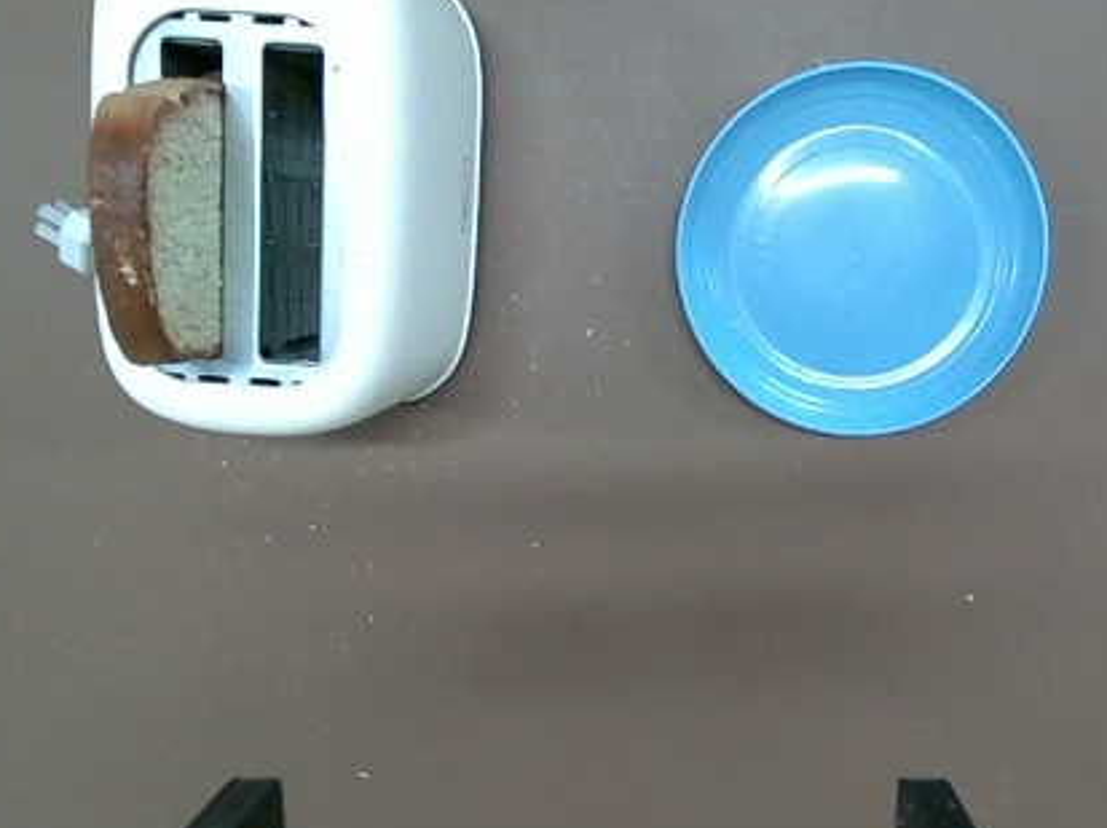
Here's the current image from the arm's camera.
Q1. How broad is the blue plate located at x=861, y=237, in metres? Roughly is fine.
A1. ~0.20 metres.

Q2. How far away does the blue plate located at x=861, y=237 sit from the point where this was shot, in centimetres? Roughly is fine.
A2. ~57 centimetres.

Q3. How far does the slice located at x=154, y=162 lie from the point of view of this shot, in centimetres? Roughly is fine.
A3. ~36 centimetres.

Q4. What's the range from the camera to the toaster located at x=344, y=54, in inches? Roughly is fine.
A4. ~16 inches.

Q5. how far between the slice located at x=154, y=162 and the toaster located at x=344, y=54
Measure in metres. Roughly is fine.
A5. ~0.09 metres.

